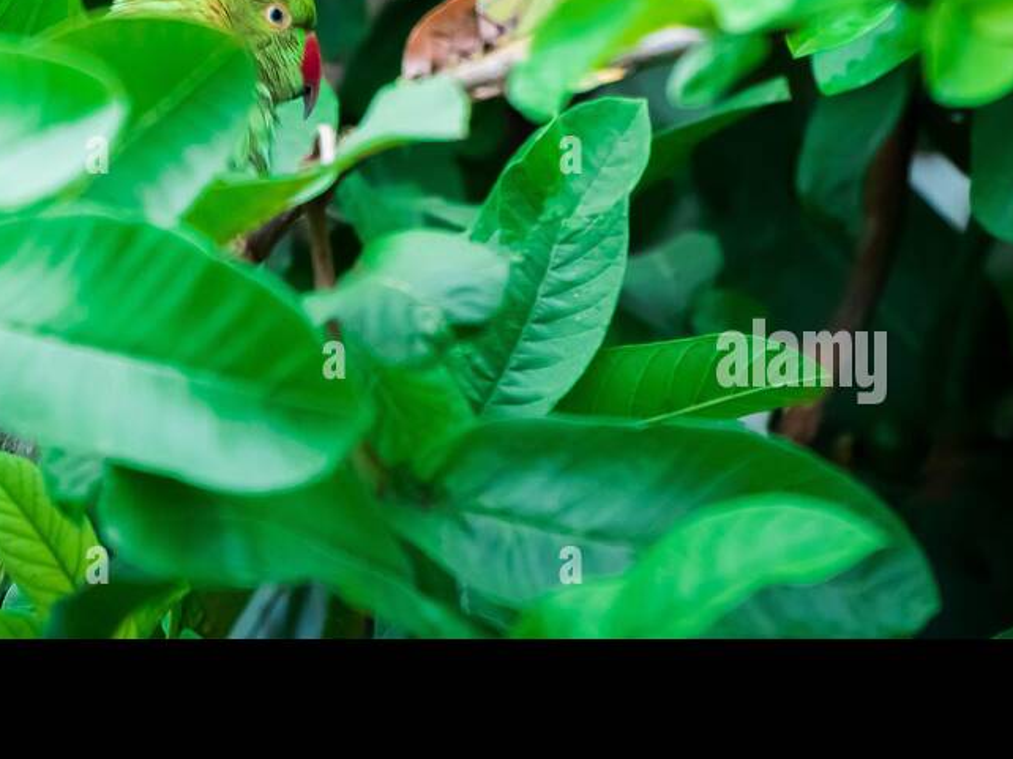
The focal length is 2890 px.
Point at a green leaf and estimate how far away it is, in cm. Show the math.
Position in the image: (638, 501)
Edge pixels: (429, 480), (925, 562)
Size in pixels = √((925 - 429)² + (562 - 480)²) = 503 px
Actual size ≈ 9.3 cm
Distance from the camera = focal length × actual size / size in pixels = 2890 × 9.3 / 503 = 53.4 cm
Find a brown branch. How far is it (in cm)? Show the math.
Position in the image: (868, 259)
Edge pixels: (802, 444), (909, 98)
Size in pixels = √((909 - 802)² + (444 - 98)²) = 362 px
Actual size ≈ 9.8 cm
Distance from the camera = focal length × actual size / size in pixels = 2890 × 9.8 / 362 = 78.2 cm
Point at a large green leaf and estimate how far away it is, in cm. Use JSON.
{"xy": [131, 351], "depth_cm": 47.8}
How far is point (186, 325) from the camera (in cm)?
47.6
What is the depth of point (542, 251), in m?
0.582
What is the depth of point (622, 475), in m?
0.535
